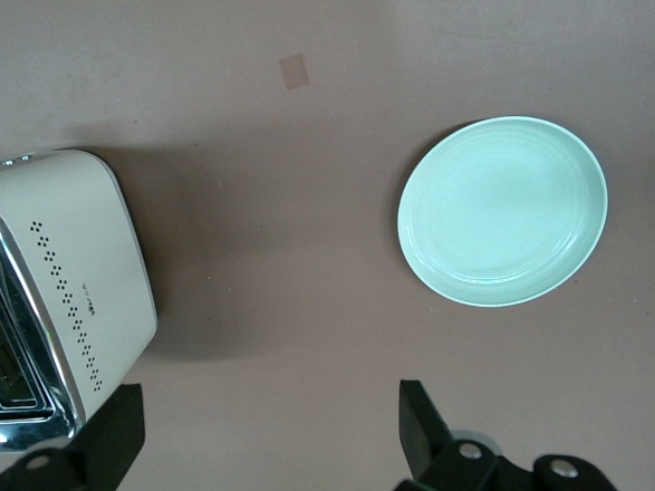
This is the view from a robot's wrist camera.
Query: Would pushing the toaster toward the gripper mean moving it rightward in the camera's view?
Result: Yes.
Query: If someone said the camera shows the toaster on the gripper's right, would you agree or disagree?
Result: Disagree.
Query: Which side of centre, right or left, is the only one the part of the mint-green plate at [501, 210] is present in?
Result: Right.
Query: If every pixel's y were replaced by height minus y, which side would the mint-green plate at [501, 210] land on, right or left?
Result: Right.
